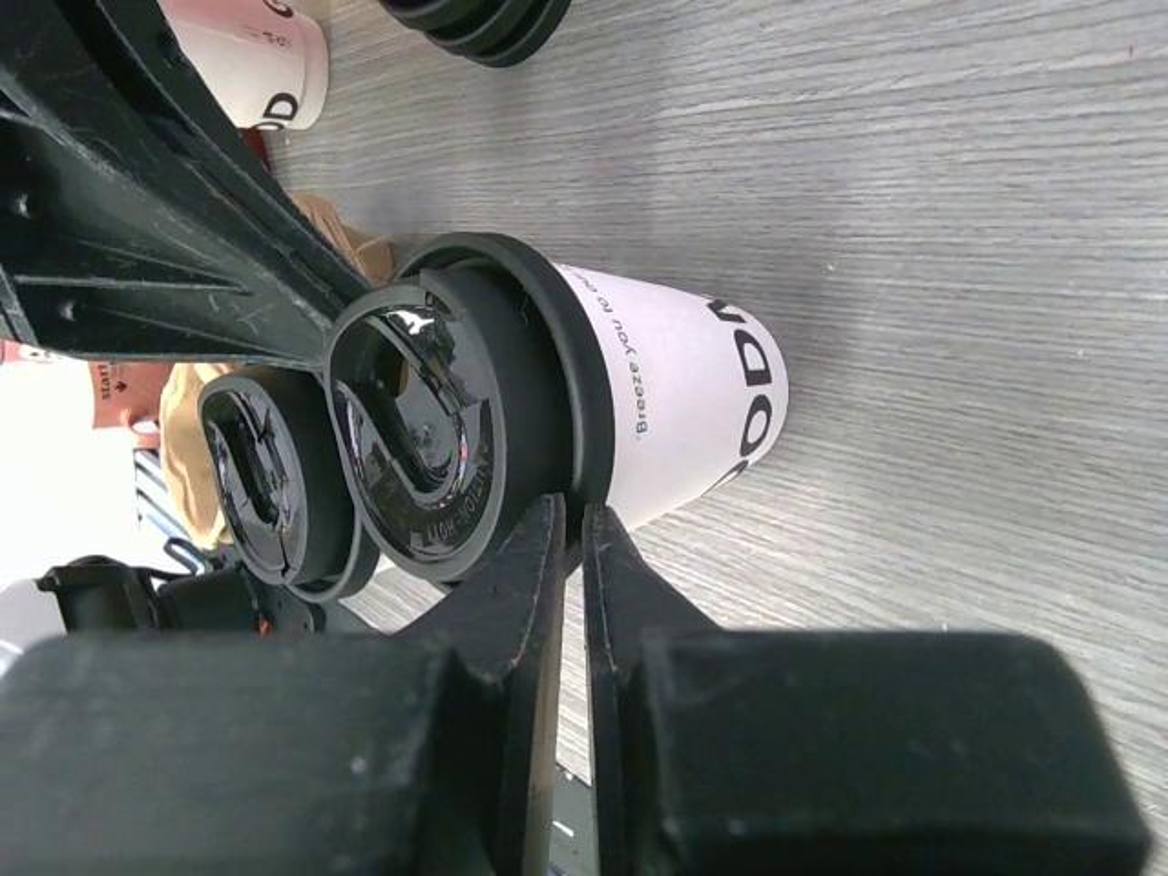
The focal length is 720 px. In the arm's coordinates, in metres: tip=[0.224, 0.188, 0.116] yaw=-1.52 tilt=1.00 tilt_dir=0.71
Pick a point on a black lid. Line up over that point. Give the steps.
Black lid: at (448, 393)
Where the gripper would land: (671, 497)
Offset right in the picture: about -0.021 m
Offset up in the picture: about 0.027 m
Picture right, in the arm's axes = (cos(yaw), sin(yaw)) = (cos(-1.52), sin(-1.52)) = (0.051, -0.999)
Picture up, in the arm's axes = (-sin(yaw), cos(yaw)) = (0.999, 0.051)
Move = offset right * picture right + offset up * picture up = -0.021 * (0.051, -0.999) + 0.027 * (0.999, 0.051) = (0.026, 0.022) m
Target = tip + move = (0.224, 0.188) + (0.026, 0.022) = (0.250, 0.210) m
Distance to move = sqrt(0.026^2 + 0.022^2) = 0.034 m
Lined up before moving (within 0.02 m)? 0.034 >= 0.02, so no
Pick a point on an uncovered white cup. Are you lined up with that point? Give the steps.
Uncovered white cup: at (258, 53)
Where the gripper would land: (671, 497)
Offset right in the picture: about -0.288 m
Offset up in the picture: about 0.181 m
Picture right, in the arm's axes = (cos(yaw), sin(yaw)) = (cos(-1.52), sin(-1.52)) = (0.051, -0.999)
Picture up, in the arm's axes = (-sin(yaw), cos(yaw)) = (0.999, 0.051)
Move = offset right * picture right + offset up * picture up = -0.288 * (0.051, -0.999) + 0.181 * (0.999, 0.051) = (0.166, 0.297) m
Target = tip + move = (0.224, 0.188) + (0.166, 0.297) = (0.390, 0.485) m
Distance to move = sqrt(0.166^2 + 0.297^2) = 0.340 m
Lined up (within 0.02 m)? 0.340 >= 0.02, so no
